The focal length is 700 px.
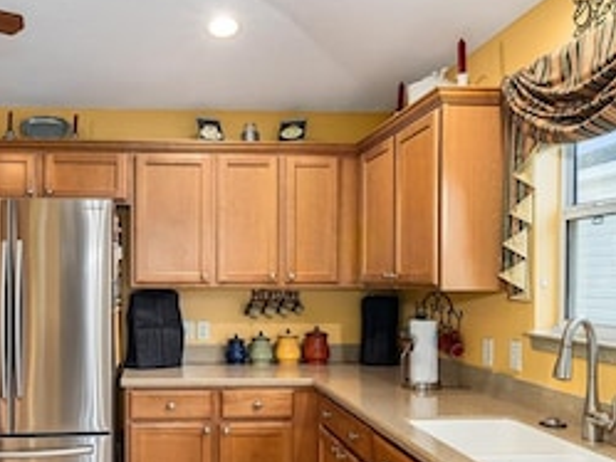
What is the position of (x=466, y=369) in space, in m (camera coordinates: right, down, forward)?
(0.72, 0.67, 3.41)

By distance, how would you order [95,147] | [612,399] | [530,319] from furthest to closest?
[95,147]
[530,319]
[612,399]

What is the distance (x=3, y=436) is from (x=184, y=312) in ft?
4.48

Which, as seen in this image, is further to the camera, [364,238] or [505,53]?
[364,238]

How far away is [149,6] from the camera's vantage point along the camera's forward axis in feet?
10.5

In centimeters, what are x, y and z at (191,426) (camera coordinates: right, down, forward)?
(-60, 100, 344)

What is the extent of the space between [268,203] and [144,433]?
145 cm

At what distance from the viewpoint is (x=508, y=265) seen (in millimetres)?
3032

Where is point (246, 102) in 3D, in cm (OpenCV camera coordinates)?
(-39, -75, 420)

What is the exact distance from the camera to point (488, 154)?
3.05 meters

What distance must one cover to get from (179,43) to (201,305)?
1.53 metres

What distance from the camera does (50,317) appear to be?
3128 millimetres

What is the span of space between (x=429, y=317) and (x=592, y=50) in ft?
5.88

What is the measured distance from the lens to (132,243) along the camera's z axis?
381 cm

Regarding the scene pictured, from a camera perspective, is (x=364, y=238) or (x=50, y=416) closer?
(x=50, y=416)

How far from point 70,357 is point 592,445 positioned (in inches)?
85.3

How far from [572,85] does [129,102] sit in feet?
8.13

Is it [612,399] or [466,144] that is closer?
[612,399]

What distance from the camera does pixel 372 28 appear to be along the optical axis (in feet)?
11.0

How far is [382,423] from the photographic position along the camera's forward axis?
2.49 m

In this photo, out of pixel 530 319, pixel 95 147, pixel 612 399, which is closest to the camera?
pixel 612 399

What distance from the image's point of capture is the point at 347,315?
434 centimetres

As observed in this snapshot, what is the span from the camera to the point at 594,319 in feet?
8.83
